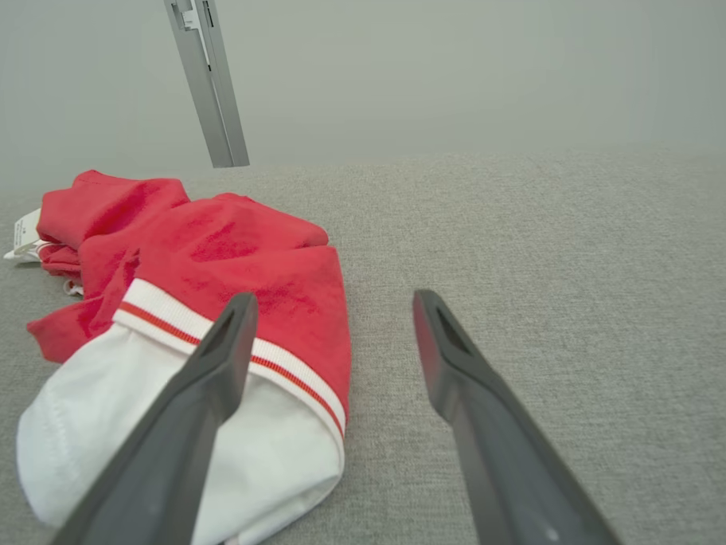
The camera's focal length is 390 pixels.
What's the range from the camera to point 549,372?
19.3 cm.
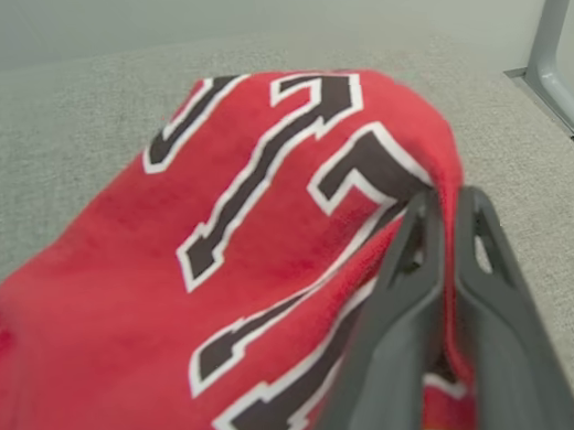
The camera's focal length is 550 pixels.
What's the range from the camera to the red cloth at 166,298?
14.2 cm.
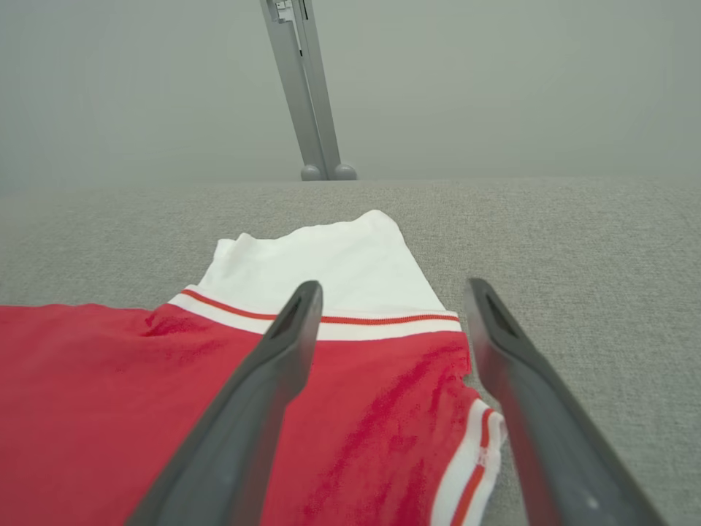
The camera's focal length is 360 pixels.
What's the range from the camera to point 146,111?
68.1 cm.
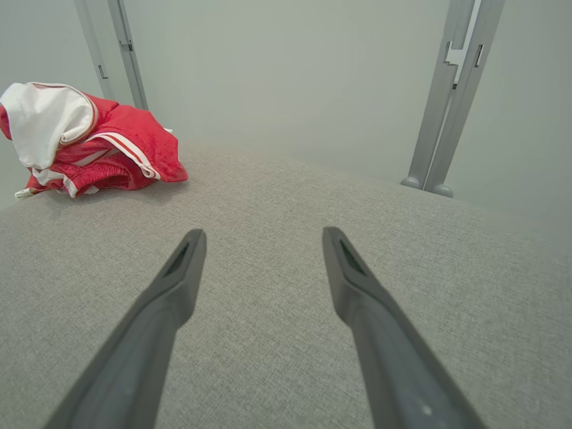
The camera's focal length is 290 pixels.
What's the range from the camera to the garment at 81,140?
32.3 cm.
